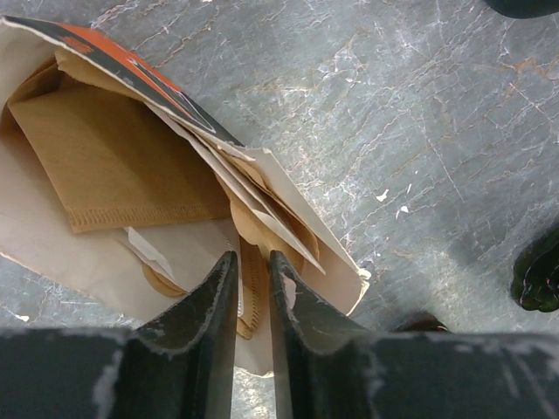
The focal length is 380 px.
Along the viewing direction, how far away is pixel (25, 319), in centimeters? 24.4 centimeters.
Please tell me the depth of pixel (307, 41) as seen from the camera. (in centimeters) 22.8 centimeters.
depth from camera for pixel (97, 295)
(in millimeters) 110 millimeters.
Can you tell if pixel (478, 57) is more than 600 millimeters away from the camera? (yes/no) No.
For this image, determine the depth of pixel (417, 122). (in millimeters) 273 millimeters.
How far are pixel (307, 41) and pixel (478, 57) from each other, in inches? 4.9 inches.
